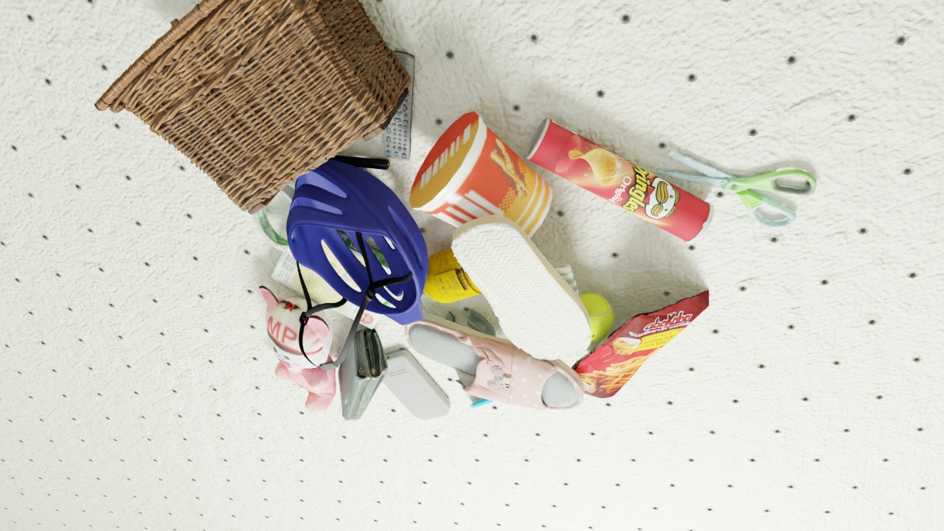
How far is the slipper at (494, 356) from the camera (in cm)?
94.4
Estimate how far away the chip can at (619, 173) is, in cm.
76.0
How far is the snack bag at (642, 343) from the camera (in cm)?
89.8
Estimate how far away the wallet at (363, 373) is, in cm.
105.0
